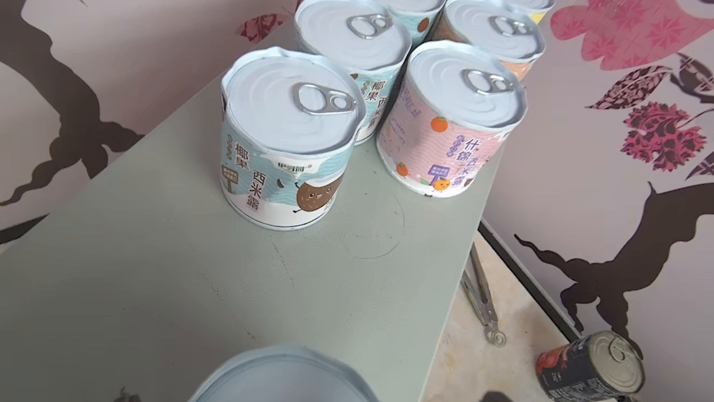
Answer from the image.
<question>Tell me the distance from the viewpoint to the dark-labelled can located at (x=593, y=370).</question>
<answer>Along the camera's viewing axis, the dark-labelled can located at (x=593, y=370) is 48.2 cm out.</answer>
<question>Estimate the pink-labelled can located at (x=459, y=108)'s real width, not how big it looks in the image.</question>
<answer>Edge to edge, the pink-labelled can located at (x=459, y=108) spans 6.5 cm.</answer>
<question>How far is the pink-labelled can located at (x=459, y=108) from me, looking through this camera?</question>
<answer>The z-distance from the camera to the pink-labelled can located at (x=459, y=108) is 21.5 cm.</answer>
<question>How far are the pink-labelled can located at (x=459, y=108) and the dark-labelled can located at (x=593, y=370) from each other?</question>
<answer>In the real scene, the pink-labelled can located at (x=459, y=108) and the dark-labelled can located at (x=593, y=370) are separated by 46.2 cm, point to point.</answer>
